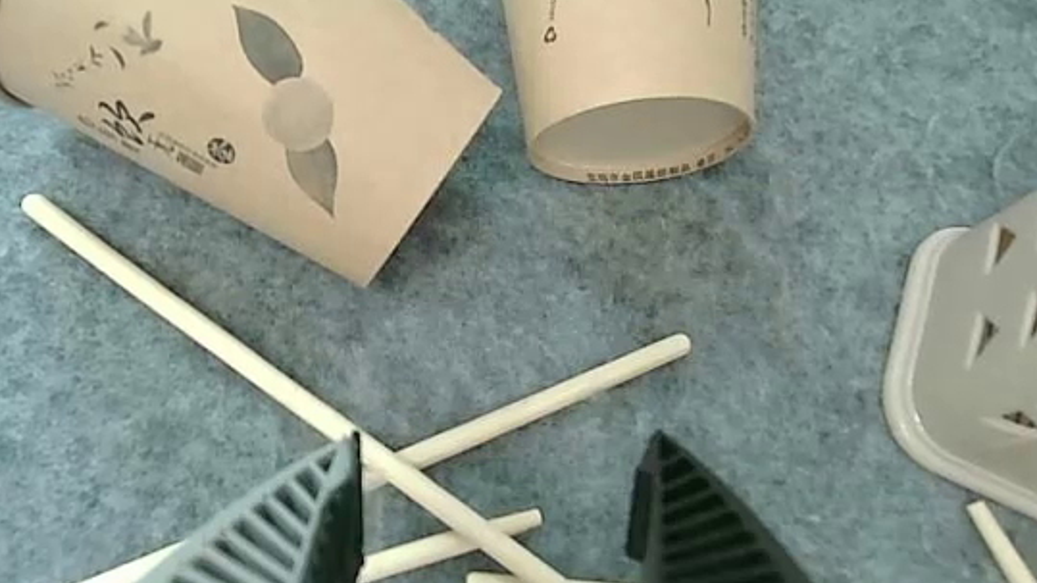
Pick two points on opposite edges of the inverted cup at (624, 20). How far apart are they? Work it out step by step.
Actual span ≈ 5.1 cm
Endpoints: (506, 20), (755, 20)
Apparent span = 755 − 506 = 249 px
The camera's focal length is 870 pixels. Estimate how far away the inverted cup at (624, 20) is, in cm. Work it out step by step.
Depth = focal length × actual span / apparent span = 870 × 5.1 / 249 = 17.8 cm
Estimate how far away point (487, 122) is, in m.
0.21
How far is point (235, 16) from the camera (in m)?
0.15
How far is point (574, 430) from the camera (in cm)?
19.3
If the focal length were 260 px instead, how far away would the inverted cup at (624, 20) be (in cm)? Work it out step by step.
Depth = focal length × actual span / apparent span = 260 × 5.1 / 249 = 5.3 cm
